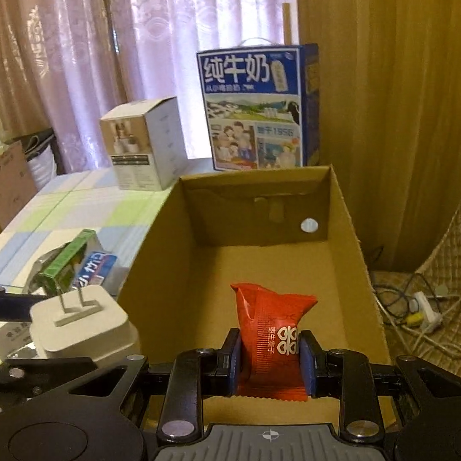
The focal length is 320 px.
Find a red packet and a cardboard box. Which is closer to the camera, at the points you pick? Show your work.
Red packet: at (269, 315), depth ≈ 13.7 cm
Cardboard box: at (143, 136), depth ≈ 57.0 cm
Compare the depths: 13.7 < 57.0
Closer to the camera: red packet
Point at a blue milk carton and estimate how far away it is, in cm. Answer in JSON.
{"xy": [260, 93], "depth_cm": 53.2}
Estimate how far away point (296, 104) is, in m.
0.521
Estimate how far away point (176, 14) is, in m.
1.113
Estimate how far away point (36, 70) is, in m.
1.178
